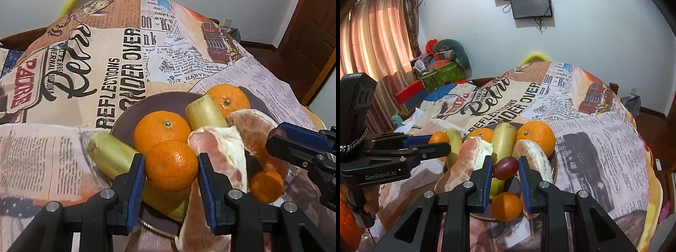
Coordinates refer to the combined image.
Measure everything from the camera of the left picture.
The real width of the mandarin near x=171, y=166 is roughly 1.2 inches.
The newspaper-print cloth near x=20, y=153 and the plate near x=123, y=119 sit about 5.4 inches from each other.
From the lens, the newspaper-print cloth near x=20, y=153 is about 6.2 inches away.
